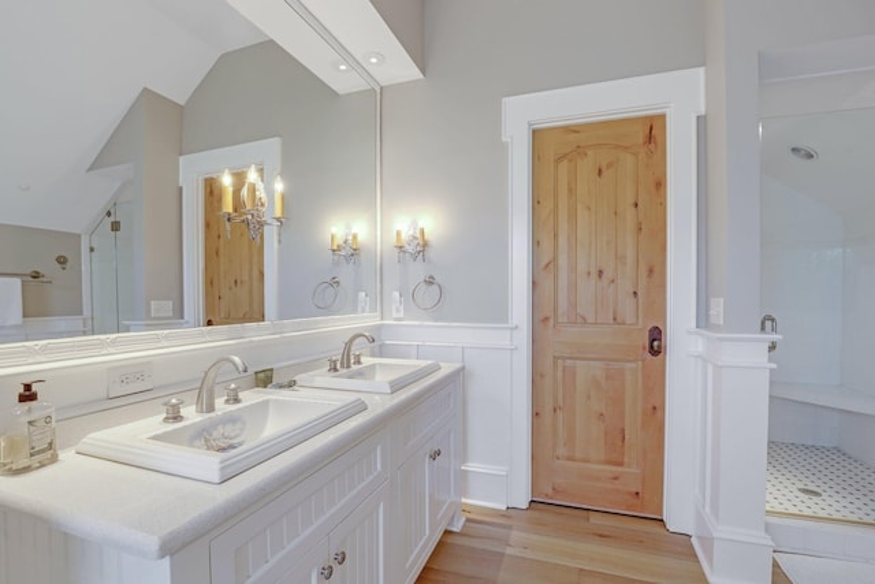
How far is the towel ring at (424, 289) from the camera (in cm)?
247.9
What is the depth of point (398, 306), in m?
2.529
